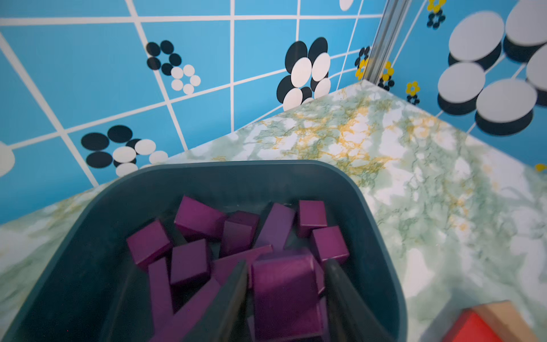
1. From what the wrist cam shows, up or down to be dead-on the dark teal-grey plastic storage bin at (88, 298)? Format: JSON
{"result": "down"}
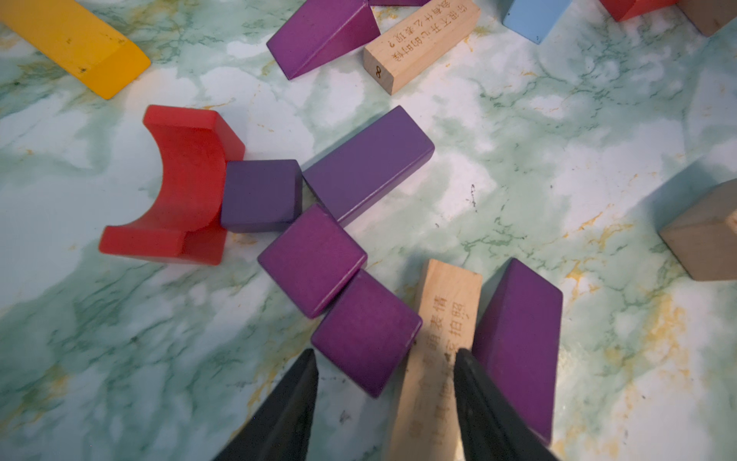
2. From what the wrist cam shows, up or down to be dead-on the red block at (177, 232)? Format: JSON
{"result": "up"}
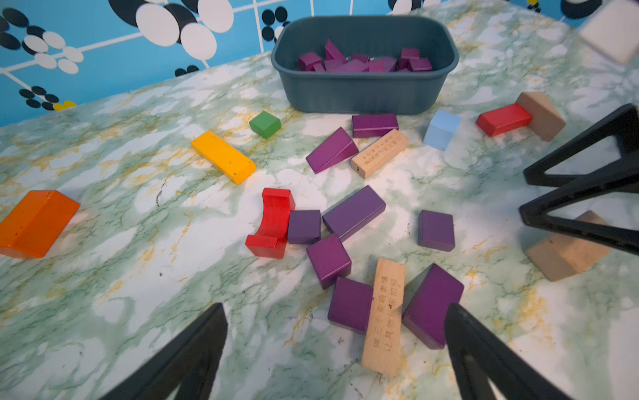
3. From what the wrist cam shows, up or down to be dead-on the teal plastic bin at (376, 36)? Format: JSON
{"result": "up"}
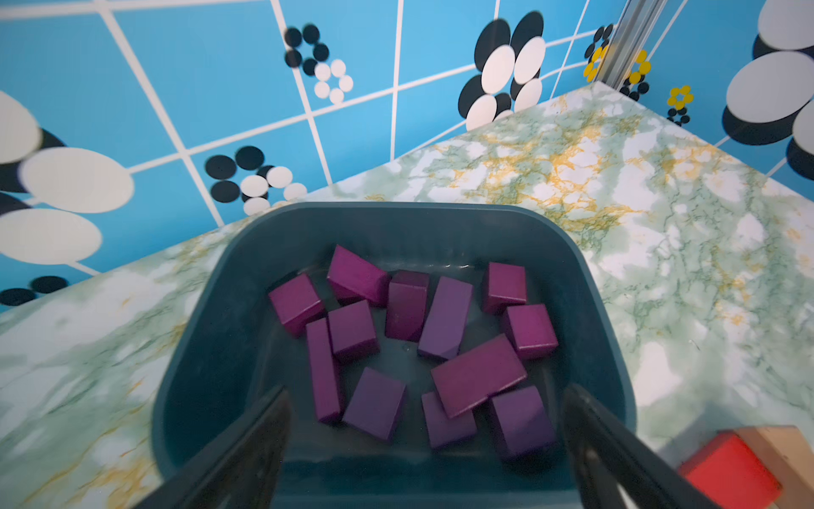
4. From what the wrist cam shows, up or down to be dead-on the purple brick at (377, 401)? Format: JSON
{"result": "down"}
